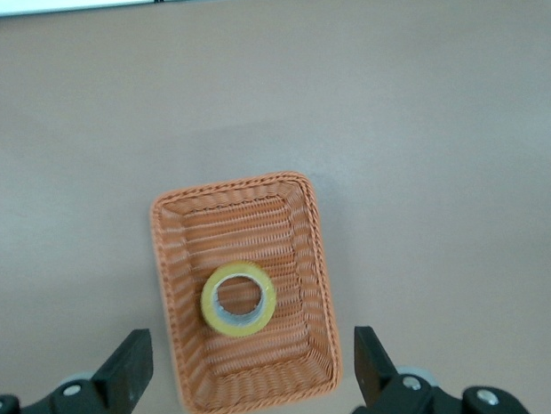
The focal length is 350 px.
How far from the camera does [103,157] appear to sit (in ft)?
1.829

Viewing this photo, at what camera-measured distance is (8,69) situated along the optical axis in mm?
551

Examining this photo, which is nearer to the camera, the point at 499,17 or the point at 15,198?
the point at 15,198

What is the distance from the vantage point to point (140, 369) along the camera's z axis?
13.7 centimetres

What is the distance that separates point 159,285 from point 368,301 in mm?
348

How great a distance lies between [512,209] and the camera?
59.3 centimetres

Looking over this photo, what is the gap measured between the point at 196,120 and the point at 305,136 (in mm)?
181

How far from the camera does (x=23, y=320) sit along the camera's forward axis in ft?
1.797

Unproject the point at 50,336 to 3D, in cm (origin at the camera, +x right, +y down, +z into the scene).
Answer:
(-36.4, 21.0, 55.0)

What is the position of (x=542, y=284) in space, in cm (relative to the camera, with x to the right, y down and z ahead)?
(46.7, 13.5, 59.5)

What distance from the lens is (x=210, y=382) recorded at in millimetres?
556

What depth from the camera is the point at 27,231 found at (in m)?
0.550

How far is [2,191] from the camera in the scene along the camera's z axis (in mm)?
548

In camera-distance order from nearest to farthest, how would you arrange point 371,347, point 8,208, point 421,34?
point 371,347 < point 8,208 < point 421,34

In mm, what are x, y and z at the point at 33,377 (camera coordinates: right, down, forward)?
(-389, 273, 547)

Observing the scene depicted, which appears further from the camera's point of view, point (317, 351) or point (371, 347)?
point (317, 351)

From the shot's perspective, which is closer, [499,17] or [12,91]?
[12,91]

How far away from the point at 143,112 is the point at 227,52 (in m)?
0.170

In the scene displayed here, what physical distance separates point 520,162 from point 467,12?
10.90 inches

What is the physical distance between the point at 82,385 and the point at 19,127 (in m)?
0.597

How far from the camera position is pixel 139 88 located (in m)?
0.561

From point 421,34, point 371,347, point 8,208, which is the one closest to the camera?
point 371,347

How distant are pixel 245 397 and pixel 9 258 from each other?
0.437 metres
